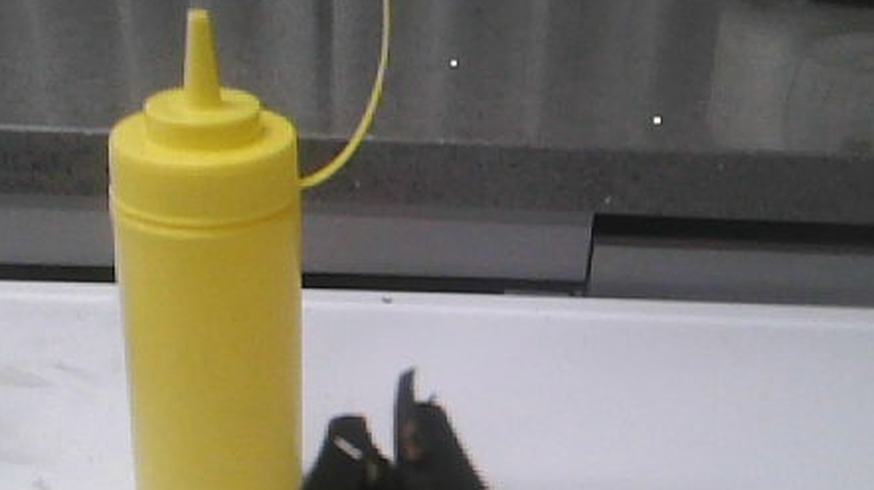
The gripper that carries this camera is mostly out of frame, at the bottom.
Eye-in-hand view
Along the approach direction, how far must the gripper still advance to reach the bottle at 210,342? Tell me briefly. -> 18.3 cm ahead.
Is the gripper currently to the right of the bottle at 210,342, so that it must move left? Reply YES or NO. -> YES
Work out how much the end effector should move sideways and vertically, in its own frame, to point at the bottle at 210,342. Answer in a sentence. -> The gripper should go 5.7 cm to the left and 7.7 cm down.
